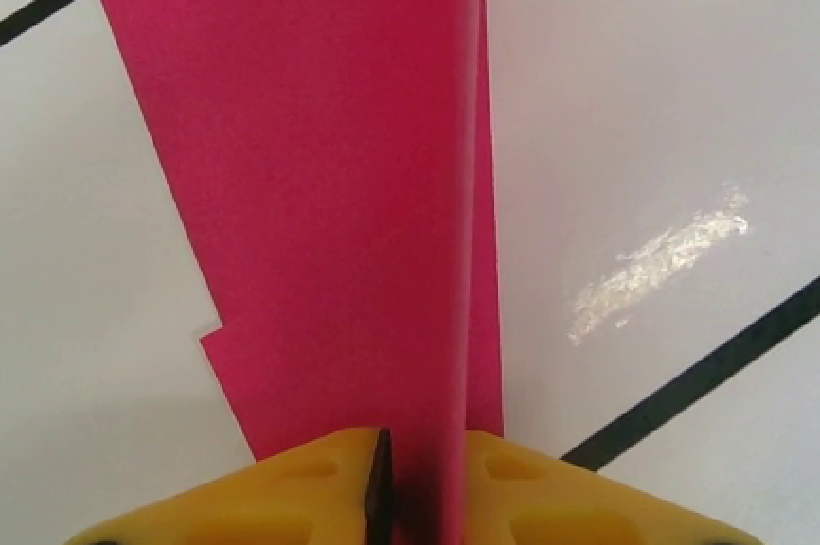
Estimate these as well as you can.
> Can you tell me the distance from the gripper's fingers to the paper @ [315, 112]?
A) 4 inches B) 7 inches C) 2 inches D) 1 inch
C)
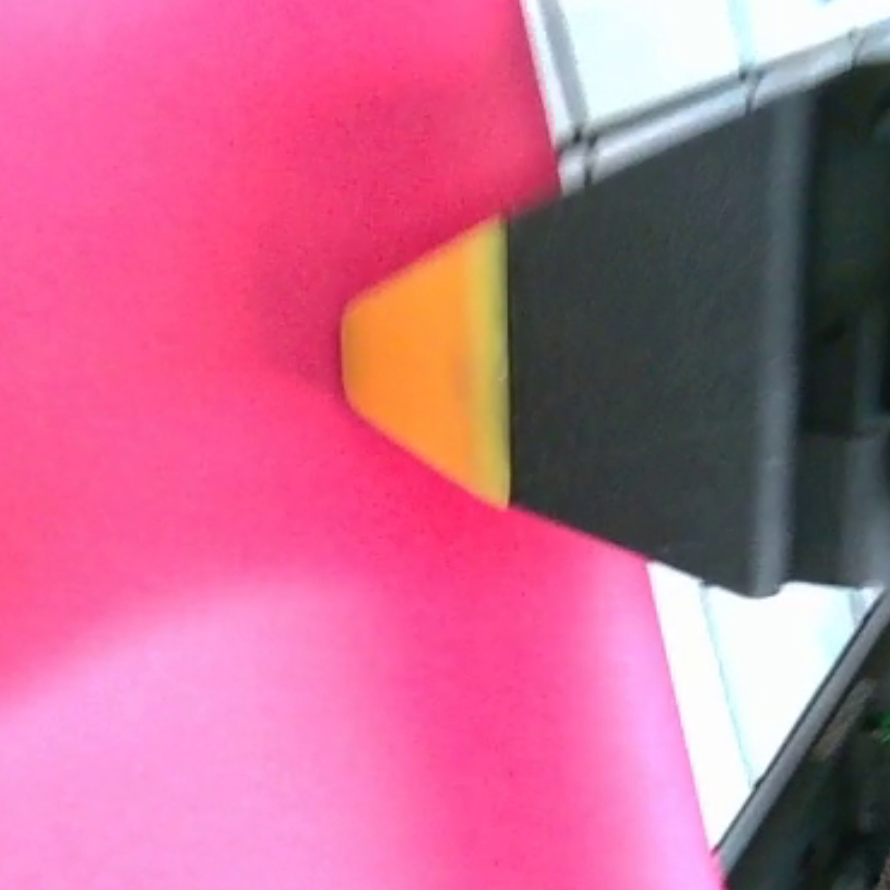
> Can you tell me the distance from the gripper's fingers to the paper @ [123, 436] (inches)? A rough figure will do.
3 inches
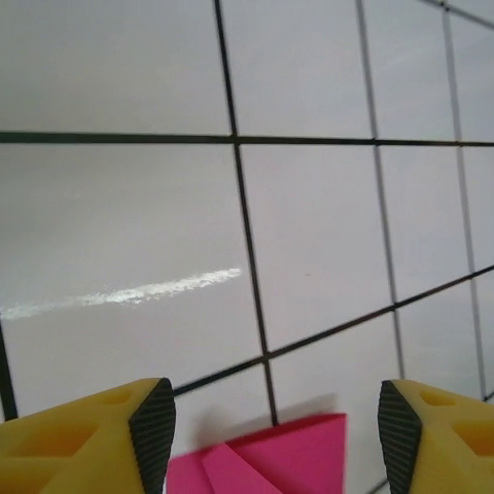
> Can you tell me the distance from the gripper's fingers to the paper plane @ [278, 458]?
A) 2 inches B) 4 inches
B)
